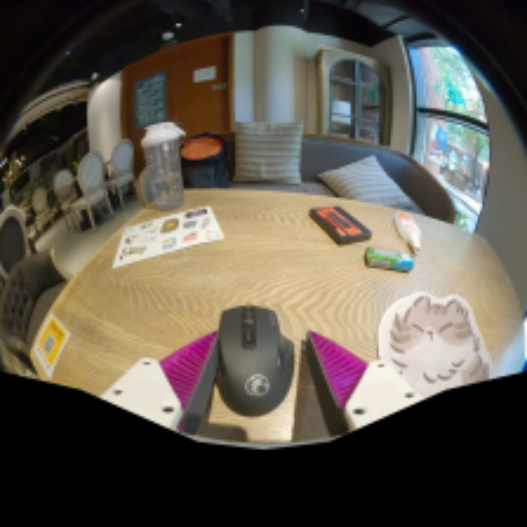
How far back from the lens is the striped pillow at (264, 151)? Roughly 115.0cm from the viewpoint.
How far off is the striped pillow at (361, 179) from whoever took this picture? It's 104.7cm away.
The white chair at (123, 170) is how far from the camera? That's 225.7cm.
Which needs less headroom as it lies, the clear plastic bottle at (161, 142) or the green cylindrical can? It's the green cylindrical can.
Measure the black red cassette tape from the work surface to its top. Its top is 1.7cm up.
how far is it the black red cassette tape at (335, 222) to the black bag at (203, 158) I'd say 98.5cm.
